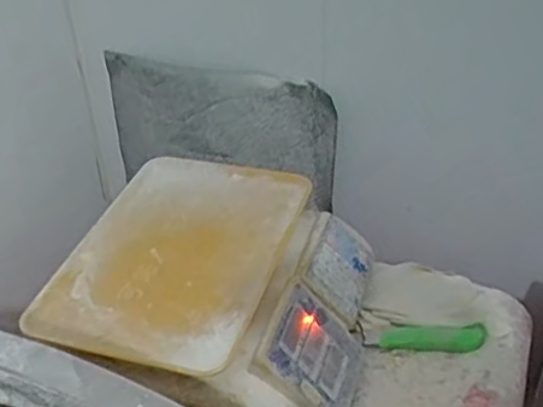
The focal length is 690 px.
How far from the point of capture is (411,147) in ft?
3.82

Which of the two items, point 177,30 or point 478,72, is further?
point 177,30

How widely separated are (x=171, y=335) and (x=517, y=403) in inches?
16.06

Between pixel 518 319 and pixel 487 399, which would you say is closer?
pixel 487 399

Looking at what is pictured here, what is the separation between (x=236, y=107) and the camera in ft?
3.50

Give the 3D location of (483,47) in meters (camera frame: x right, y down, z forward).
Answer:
(0.270, -0.199, 0.891)

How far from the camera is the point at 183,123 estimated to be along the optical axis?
3.637ft

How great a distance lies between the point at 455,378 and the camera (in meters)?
0.79

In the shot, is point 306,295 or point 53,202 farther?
point 53,202

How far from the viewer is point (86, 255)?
805 millimetres

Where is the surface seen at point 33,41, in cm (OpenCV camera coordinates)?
(-38.4, -26.1, 112.7)

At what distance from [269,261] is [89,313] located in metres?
0.20

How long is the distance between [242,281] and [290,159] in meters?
0.36

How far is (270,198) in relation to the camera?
0.88 m

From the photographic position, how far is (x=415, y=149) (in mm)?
1155

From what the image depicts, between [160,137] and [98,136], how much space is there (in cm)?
13.4

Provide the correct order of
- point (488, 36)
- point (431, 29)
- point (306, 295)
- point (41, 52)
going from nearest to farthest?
1. point (306, 295)
2. point (488, 36)
3. point (431, 29)
4. point (41, 52)

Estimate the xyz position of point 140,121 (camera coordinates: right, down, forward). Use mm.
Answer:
(-219, -137, 1163)

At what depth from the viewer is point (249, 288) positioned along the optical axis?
74.9 centimetres

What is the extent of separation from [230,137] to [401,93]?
11.32 inches

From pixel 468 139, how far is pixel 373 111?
24.1 centimetres

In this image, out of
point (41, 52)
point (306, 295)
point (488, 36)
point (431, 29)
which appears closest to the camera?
point (306, 295)

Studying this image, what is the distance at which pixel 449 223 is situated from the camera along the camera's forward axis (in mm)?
1192
